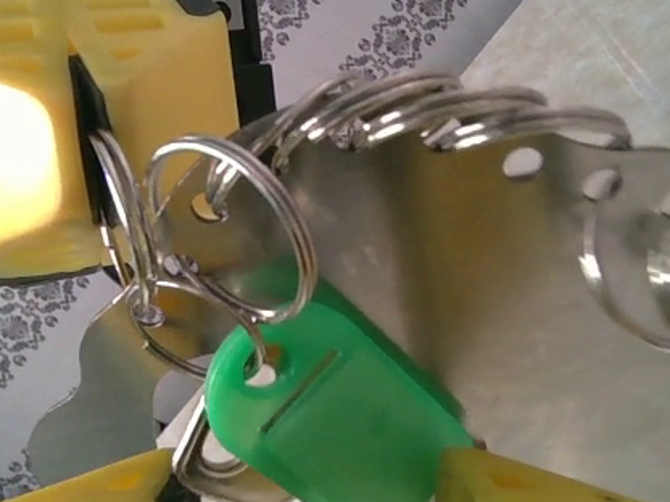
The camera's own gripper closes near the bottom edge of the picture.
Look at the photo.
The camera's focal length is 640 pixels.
Query: Along the hand's own axes, what displacement gets it to the key in centimeters?
Result: Right: 0.3 cm, then up: 1.4 cm, then back: 0.3 cm.
